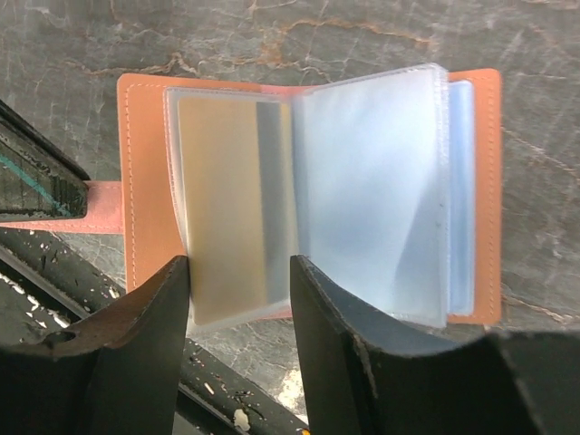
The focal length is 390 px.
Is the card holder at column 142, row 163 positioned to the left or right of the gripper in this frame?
left
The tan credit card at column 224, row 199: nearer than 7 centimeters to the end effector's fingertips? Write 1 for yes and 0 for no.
1
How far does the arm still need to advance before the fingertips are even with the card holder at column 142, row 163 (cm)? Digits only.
2.4
